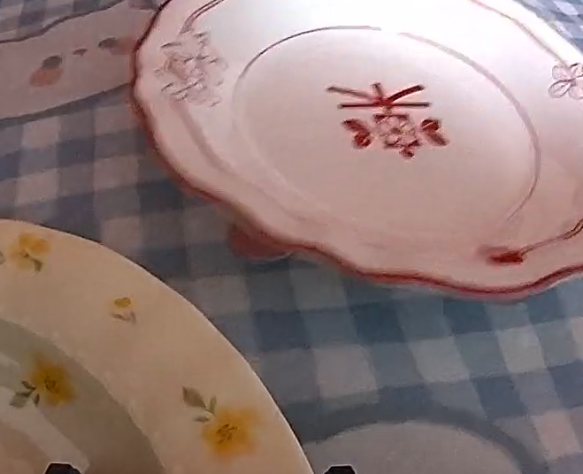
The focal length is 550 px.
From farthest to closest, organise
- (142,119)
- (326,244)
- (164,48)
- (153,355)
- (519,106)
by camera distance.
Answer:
(519,106)
(164,48)
(142,119)
(326,244)
(153,355)

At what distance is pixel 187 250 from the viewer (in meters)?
0.165

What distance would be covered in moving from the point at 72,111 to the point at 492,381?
179 mm

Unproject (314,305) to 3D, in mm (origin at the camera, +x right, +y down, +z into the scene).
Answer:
(7, 20, 157)

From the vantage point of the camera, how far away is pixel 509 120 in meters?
0.201

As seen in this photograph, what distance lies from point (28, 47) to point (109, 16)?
4.2cm

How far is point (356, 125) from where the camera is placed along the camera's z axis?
0.630 ft

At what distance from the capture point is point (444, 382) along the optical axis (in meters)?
0.146

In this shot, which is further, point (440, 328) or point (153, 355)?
point (440, 328)

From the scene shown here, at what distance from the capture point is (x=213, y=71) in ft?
0.612

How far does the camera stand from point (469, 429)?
0.138 metres

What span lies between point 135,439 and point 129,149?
11.9cm

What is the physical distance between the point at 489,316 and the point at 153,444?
0.110 meters

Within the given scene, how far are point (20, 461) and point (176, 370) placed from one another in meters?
0.049

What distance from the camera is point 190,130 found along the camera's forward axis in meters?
0.154

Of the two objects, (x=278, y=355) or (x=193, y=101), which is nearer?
(x=278, y=355)

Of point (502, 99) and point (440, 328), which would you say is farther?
point (502, 99)

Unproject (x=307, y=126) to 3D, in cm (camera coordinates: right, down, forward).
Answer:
(0.6, -3.9, 19.0)

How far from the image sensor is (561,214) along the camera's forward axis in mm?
157

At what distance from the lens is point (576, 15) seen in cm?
28.5

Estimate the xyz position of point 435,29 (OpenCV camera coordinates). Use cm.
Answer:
(6.5, -9.2, 22.1)

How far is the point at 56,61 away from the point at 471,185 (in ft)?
0.591

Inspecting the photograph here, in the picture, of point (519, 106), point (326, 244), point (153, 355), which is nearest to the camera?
point (153, 355)
